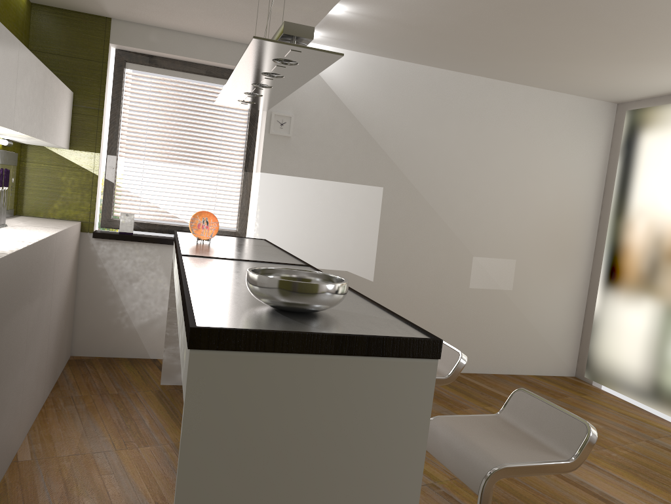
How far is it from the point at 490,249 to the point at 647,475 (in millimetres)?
2381

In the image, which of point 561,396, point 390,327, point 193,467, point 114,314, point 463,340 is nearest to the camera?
point 193,467

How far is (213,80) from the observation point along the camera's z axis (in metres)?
4.90

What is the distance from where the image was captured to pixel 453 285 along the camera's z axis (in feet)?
17.8

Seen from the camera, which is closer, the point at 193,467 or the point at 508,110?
the point at 193,467

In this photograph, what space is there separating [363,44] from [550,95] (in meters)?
1.99

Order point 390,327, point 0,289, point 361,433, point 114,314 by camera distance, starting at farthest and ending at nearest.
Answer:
point 114,314 > point 0,289 > point 390,327 > point 361,433

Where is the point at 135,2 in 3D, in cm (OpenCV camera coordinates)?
(-138, -171, 401)

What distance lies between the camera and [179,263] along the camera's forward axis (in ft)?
8.06

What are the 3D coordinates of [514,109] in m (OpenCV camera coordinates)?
(1.66, -1.32, 5.40)

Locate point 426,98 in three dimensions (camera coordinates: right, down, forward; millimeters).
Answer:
(810, -1355, 5146)

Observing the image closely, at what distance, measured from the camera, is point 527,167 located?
5507 mm

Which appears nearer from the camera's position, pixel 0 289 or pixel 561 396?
pixel 0 289

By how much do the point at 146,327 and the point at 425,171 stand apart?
2761mm

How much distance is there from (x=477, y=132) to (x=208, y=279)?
383cm

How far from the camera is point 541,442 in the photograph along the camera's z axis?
1.97m

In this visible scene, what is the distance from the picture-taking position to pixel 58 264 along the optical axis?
3.71 meters

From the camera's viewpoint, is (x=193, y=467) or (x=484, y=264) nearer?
(x=193, y=467)

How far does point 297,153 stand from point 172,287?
5.06 ft

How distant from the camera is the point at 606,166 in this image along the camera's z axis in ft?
18.9

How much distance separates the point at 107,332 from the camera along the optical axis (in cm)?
473

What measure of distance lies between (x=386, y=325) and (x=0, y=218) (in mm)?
2818

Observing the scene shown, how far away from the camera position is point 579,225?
574 cm
